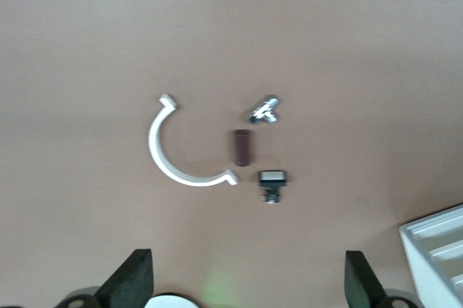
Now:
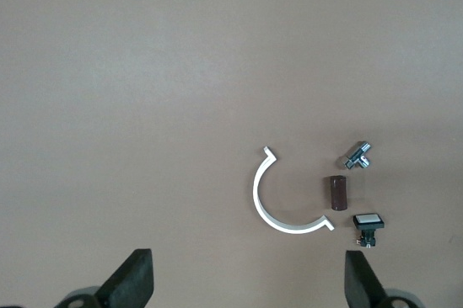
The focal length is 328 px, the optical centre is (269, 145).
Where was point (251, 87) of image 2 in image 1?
[147, 24]
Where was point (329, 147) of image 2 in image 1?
[234, 99]
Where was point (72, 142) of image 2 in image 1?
out of view
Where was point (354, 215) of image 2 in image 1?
[259, 171]
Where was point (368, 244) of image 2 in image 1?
[271, 200]
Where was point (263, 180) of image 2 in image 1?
[164, 128]
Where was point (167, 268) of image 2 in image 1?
[66, 211]
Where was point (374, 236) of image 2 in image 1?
[277, 193]
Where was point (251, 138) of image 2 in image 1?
[149, 82]
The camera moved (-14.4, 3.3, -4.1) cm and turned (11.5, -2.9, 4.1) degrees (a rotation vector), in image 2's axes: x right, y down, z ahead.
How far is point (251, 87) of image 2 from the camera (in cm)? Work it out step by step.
In image 1: (147, 24)
Lens distortion: small
Corrected for the turn = (147, 24) rotated by (-11.5, 2.9, -4.1) degrees = (165, 104)
Shift in x = 165 - 251 = -86 px
Pixels from centre = 165 - 269 = -104 px
Depth = (focal length × move right - pixels from centre × move ahead) / shift = (328 × (-14.4) - (-104) × (-4.1)) / (-86) = (-4723.2 - 426.4) / (-86) = -5149.6 / (-86) = 59.9 cm
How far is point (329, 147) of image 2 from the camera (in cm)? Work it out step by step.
In image 1: (234, 99)
Lens distortion: small
Corrected for the turn = (234, 99) rotated by (-11.5, 2.9, -4.1) degrees = (250, 167)
Shift in x = 250 - 329 = -79 px
Pixels from centre = 250 - 269 = -19 px
Depth = (focal length × move right - pixels from centre × move ahead) / shift = (328 × (-14.4) - (-19) × (-4.1)) / (-79) = (-4723.2 - 77.9) / (-79) = -4801.1 / (-79) = 60.8 cm
